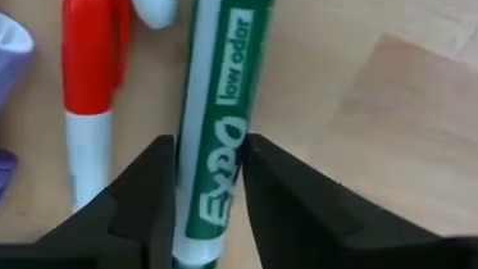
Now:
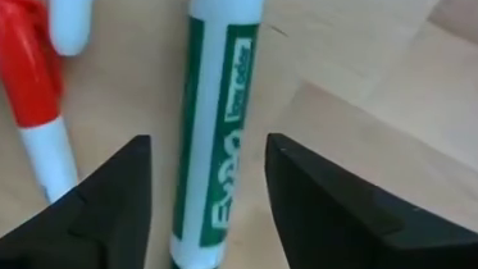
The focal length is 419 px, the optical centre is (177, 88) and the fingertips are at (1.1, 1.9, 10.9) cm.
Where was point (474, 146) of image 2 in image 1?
out of view
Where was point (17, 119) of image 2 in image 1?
[71, 109]
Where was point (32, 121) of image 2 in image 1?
[90, 109]
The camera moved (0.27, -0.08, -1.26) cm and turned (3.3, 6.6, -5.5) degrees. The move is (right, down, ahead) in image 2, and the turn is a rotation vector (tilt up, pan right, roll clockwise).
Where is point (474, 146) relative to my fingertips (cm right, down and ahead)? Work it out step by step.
In image 1: out of view, so can't triangulate
Estimated depth ≈ 12.8 cm
Right of the camera = (x − centre x) × depth ÷ focal length = (474 − 177) × 12.8 ÷ 419 = 9.1 cm
Down from the camera = (y − centre y) × depth ÷ focal length = (146 − 88) × 12.8 ÷ 419 = 1.8 cm
From the fingertips = (right, down, depth) − fingertips = (9.1, 1.8, 12.8) − (1.1, 1.9, 10.9) = (8.0, -0.1, 1.9) cm
Would closing now pinch that exact spot? no
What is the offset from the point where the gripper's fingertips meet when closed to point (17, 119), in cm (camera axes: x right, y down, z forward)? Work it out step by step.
In image 1: (71, 109)
Lens distortion: small
With the camera's turn undone = (71, 109) rotated by (-3.3, -6.6, 5.5) degrees = (15, 121)
Parallax in x = 15 − 17 = -2 px, too small to triangulate
Estimated depth ≈ 11.5 cm
Right of the camera = (x − centre x) × depth ÷ focal length = (17 − 177) × 11.5 ÷ 419 = -4.4 cm
Down from the camera = (y − centre y) × depth ÷ focal length = (119 − 88) × 11.5 ÷ 419 = 0.9 cm
From the fingertips = (right, down, depth) − fingertips = (-4.4, 0.9, 11.5) − (1.1, 1.9, 10.9) = (-5.5, -1.0, 0.6) cm
Would closing now pinch that exact spot? no
